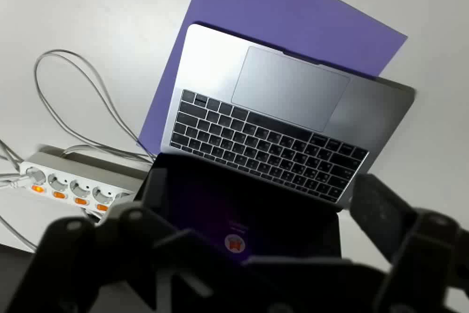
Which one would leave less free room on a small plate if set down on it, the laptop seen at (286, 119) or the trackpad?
The laptop.
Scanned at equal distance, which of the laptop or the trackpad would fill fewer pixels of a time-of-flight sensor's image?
The trackpad.
